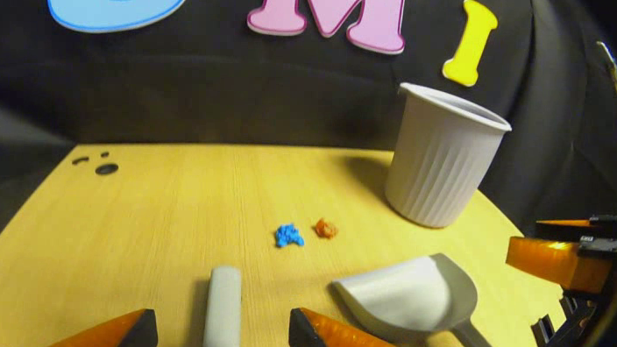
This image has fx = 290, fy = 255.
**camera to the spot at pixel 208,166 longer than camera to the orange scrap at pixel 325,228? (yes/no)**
yes

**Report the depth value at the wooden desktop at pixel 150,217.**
roughly 0.38 metres

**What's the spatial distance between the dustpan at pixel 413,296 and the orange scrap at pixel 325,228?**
roughly 0.19 metres

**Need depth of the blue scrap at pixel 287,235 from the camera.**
roughly 0.41 metres

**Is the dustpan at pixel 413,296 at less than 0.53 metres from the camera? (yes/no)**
yes

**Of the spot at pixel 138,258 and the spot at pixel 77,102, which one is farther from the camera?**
the spot at pixel 77,102

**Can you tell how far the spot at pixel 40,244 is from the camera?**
roughly 0.26 metres

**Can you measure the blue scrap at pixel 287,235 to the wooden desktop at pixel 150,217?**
roughly 0.22 metres

